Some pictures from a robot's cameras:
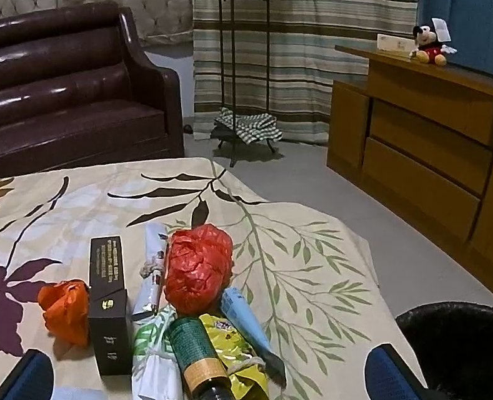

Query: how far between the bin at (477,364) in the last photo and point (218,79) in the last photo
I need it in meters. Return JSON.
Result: {"result_m": 2.20}
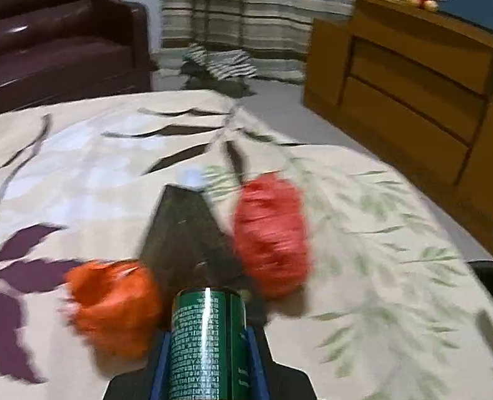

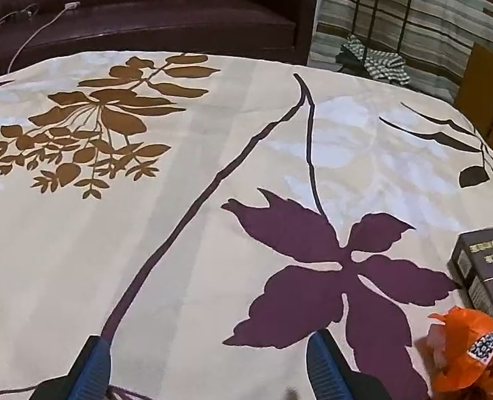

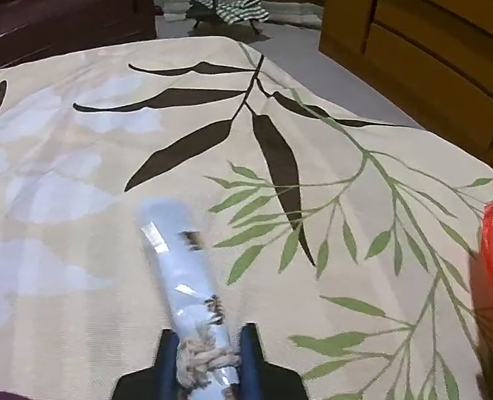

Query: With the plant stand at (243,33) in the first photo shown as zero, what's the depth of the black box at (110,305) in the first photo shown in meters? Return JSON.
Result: {"result_m": -1.90}
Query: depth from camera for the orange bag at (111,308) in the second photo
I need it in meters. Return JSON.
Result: {"result_m": 0.15}
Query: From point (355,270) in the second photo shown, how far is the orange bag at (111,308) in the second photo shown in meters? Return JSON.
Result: {"result_m": 0.15}
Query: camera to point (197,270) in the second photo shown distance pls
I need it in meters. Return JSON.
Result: {"result_m": 0.14}
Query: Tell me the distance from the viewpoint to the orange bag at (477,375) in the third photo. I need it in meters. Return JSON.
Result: {"result_m": 0.11}
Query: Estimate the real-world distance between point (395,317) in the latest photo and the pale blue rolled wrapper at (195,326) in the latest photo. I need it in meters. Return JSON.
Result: {"result_m": 0.08}
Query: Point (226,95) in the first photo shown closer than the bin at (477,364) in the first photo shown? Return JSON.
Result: {"result": false}
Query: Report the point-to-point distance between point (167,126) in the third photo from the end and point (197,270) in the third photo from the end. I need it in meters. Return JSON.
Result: {"result_m": 0.28}
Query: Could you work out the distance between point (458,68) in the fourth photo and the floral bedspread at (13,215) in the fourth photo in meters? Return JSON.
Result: {"result_m": 1.36}
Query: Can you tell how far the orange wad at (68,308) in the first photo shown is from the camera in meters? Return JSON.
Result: {"result_m": 0.22}
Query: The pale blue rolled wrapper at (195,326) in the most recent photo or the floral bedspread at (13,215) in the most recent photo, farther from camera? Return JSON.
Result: {"result": "floral bedspread"}
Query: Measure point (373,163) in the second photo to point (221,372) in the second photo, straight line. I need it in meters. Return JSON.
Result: {"result_m": 0.29}
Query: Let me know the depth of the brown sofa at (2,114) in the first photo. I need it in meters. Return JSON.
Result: {"result_m": 1.72}
